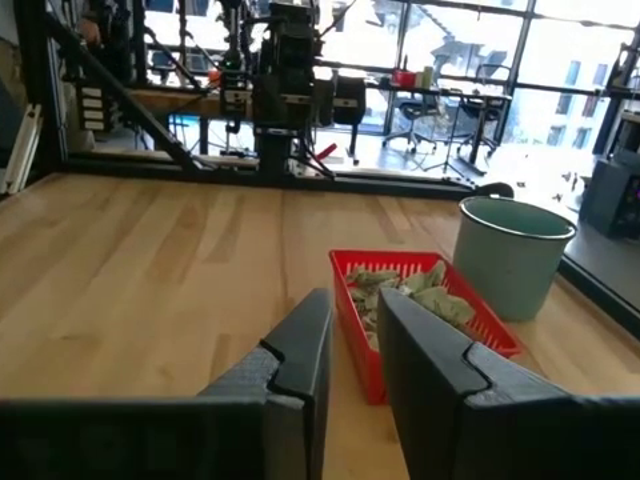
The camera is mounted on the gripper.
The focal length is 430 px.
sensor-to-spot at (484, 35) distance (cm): 422.0
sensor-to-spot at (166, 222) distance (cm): 56.8
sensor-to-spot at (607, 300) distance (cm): 46.5
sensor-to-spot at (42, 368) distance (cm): 31.0
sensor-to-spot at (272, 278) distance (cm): 46.4
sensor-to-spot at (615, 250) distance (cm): 296.8
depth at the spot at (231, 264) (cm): 47.9
